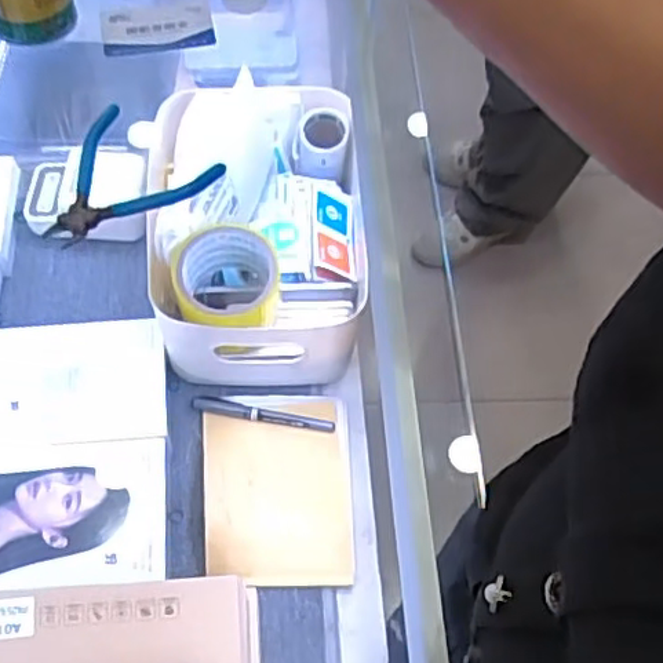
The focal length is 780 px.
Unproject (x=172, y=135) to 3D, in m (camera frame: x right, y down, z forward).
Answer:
(-0.163, -0.191, 0.819)

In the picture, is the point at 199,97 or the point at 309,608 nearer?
the point at 309,608

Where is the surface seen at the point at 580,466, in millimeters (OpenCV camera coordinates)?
(69, 39, 219)

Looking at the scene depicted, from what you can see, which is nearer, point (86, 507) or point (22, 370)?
point (86, 507)

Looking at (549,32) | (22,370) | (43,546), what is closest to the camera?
(549,32)

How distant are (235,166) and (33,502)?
413 mm

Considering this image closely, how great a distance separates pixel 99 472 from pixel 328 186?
1.229ft

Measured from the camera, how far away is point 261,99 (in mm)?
822

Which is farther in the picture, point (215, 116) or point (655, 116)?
point (215, 116)

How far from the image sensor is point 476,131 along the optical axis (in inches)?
68.95

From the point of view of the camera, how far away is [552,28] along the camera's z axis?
39.7cm

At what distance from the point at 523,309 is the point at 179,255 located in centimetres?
115.3

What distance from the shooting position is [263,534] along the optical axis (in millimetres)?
663

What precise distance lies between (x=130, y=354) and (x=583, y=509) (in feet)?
1.929

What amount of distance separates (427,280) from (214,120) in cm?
88.9

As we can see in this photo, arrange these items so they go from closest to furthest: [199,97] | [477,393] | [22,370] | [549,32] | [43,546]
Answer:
[549,32] → [43,546] → [22,370] → [199,97] → [477,393]

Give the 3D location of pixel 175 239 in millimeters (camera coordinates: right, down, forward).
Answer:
(-137, -76, 687)

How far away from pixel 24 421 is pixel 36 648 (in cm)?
22.1

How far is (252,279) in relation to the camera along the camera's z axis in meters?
0.758

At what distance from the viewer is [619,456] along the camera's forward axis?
20.3cm

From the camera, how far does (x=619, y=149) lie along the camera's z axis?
414mm

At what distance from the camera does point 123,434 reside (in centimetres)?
68.2

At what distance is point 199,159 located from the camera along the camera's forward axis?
83.2 centimetres
